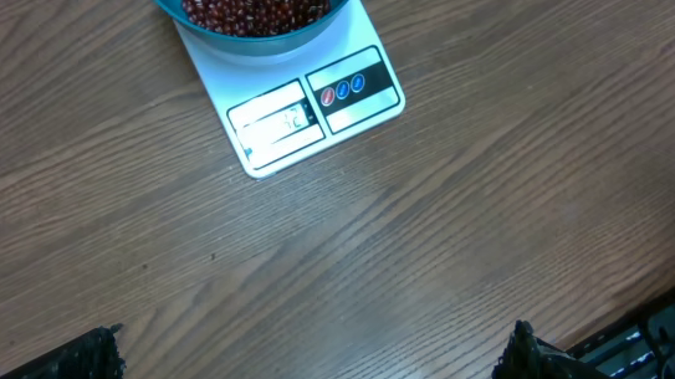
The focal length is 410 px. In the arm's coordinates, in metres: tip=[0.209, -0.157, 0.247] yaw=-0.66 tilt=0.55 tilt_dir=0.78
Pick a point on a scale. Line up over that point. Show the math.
Scale: at (298, 98)
Spot straight below the gripper: (293, 275)
Error right in the picture ≈ 0.002 m
Error up in the picture ≈ 0.149 m
Picture right, in the arm's axes = (cos(yaw), sin(yaw)) = (cos(-0.66), sin(-0.66)) = (0.790, -0.613)
Picture up, in the arm's axes = (-sin(yaw), cos(yaw)) = (0.613, 0.790)
Move = error right × picture right + error up × picture up = 0.002 × (0.790, -0.613) + 0.149 × (0.613, 0.790) = (0.093, 0.116) m
Target = tip + move = (0.209, -0.157) + (0.093, 0.116) = (0.302, -0.041) m
Distance to move = √(0.093² + 0.116²) = 0.149 m
Lined up already (within 0.02 m)? 0.149 ≥ 0.02, so no
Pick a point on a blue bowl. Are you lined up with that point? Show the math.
Blue bowl: at (274, 45)
Spot straight below the gripper: (293, 275)
Error right in the picture ≈ -0.017 m
Error up in the picture ≈ 0.164 m
Picture right, in the arm's axes = (cos(yaw), sin(yaw)) = (cos(-0.66), sin(-0.66)) = (0.790, -0.613)
Picture up, in the arm's axes = (-sin(yaw), cos(yaw)) = (0.613, 0.790)
Move = error right × picture right + error up × picture up = -0.017 × (0.790, -0.613) + 0.164 × (0.613, 0.790) = (0.087, 0.140) m
Target = tip + move = (0.209, -0.157) + (0.087, 0.140) = (0.296, -0.017) m
Distance to move = √(0.087² + 0.140²) = 0.165 m
Lined up (within 0.02 m)? 0.165 ≥ 0.02, so no
